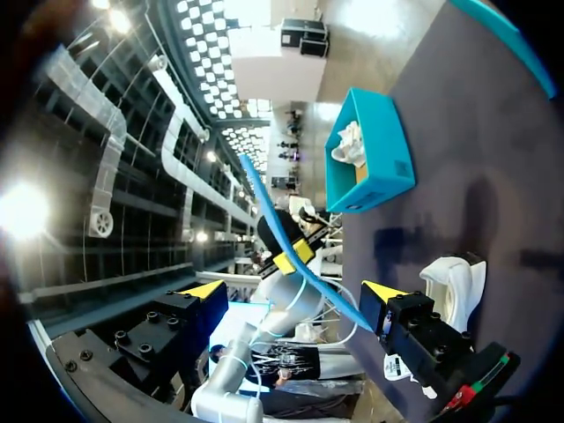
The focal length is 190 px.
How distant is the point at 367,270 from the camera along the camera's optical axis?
2.088 ft

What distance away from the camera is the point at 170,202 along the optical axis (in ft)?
17.565

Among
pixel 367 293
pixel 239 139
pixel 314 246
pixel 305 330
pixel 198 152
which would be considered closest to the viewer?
pixel 367 293

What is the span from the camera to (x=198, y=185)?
6.450 metres

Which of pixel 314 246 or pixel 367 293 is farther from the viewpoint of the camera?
pixel 314 246

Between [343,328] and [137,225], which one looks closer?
[343,328]

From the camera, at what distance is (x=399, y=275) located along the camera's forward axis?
436 millimetres

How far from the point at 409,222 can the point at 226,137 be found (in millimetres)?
8692

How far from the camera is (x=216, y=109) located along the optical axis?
6.303 m

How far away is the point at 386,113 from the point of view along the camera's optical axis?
414 mm

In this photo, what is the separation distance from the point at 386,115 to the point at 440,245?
1.183 ft

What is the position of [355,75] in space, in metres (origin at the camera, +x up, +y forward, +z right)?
(2.302, 2.254, 0.993)

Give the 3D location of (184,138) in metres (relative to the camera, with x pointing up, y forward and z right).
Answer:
(2.866, 5.522, -4.042)

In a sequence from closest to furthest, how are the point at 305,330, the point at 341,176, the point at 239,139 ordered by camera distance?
the point at 341,176, the point at 305,330, the point at 239,139

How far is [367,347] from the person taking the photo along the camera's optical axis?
529 millimetres

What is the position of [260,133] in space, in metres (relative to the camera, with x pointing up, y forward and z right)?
(3.636, 7.446, -1.491)

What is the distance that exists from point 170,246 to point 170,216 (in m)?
1.066

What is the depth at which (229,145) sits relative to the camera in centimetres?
770.6

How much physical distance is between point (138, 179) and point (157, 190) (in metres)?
0.865

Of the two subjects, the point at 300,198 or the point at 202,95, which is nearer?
the point at 300,198

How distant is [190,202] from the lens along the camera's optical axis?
6222 millimetres

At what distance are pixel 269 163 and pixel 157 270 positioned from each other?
6140 mm

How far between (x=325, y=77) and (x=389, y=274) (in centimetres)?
537.0
